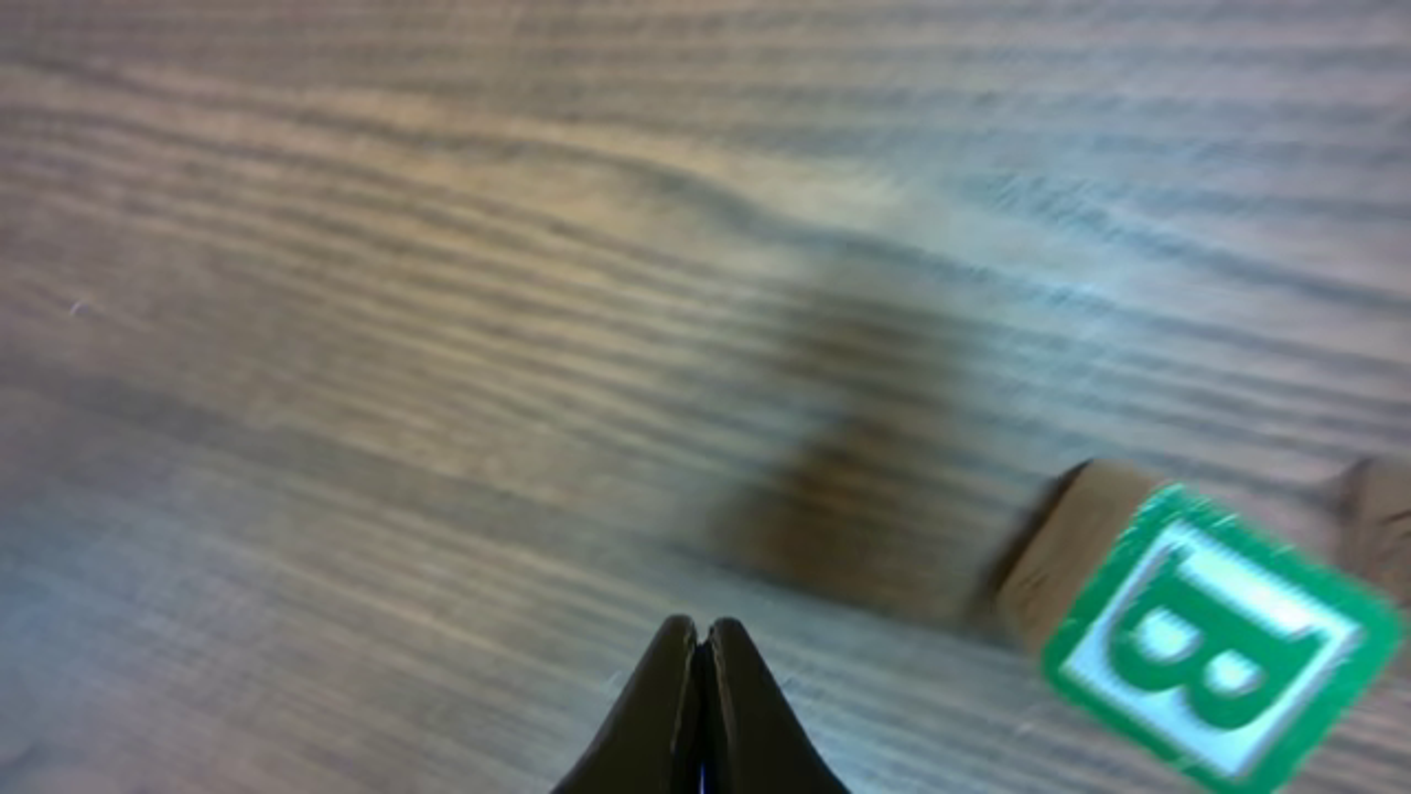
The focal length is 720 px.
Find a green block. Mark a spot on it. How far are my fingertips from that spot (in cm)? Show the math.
Where the fingertips would meet: at (697, 656), depth ≈ 9.5 cm
Green block: at (1222, 642), depth ≈ 8.2 cm
Forward = object depth - fingertip depth = 8.2 - 9.5 = -1.3 cm
Right of the fingertips ≈ 6.1 cm
Down from the fingertips ≈ -0.6 cm
Total distance = √(forward² + right² + down²) = √((-1.3)² + 6.1² + (-0.6)²) = 6.3 cm
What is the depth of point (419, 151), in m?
0.14
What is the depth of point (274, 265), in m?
0.15
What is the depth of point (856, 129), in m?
0.12
